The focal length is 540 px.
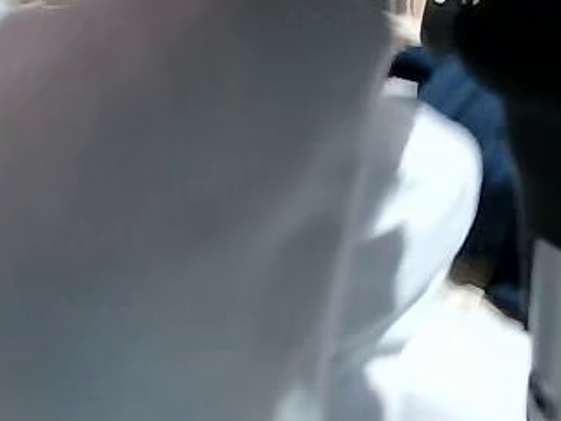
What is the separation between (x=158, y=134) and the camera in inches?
4.45

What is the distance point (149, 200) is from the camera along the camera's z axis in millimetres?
118

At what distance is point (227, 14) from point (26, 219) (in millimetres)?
63

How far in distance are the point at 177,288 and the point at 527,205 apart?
8.0 centimetres

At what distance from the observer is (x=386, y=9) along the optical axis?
4.25 inches

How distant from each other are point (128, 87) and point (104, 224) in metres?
0.031

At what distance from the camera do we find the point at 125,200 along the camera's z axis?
11.8cm

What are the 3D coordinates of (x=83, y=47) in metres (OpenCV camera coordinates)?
(-0.039, -0.033, 0.108)

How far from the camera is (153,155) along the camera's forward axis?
4.51 inches

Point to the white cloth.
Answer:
(70, 272)

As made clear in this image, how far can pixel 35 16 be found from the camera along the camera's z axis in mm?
113

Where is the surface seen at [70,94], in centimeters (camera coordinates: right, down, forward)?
(-4.3, -2.4, 11.1)

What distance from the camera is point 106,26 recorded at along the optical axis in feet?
0.346

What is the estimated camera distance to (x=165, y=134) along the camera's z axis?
11.3 centimetres

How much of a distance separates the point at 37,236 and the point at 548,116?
0.344 feet
